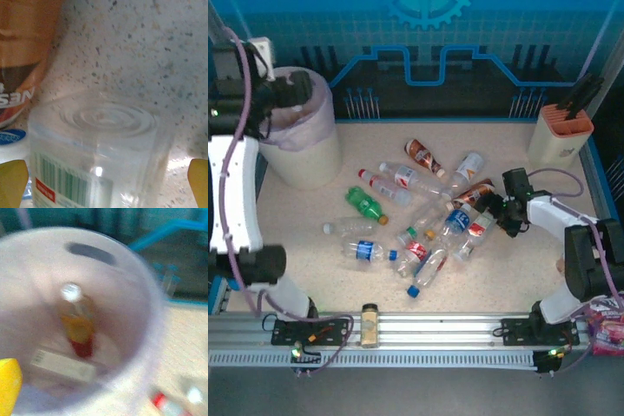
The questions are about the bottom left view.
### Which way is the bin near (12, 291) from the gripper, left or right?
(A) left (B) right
A

